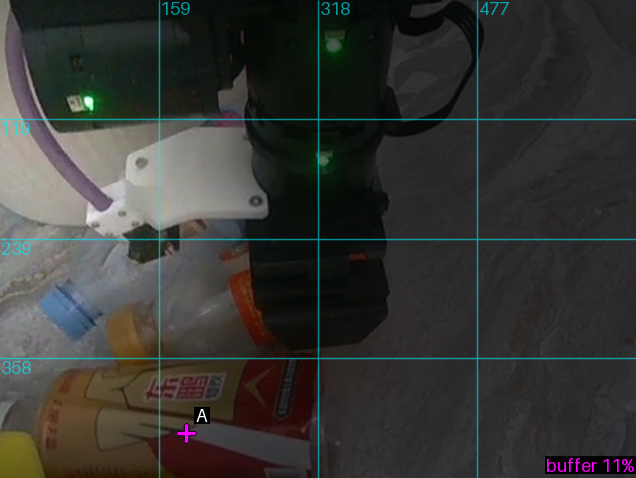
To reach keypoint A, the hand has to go left.
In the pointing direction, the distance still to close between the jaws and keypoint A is 15.3 centimetres.
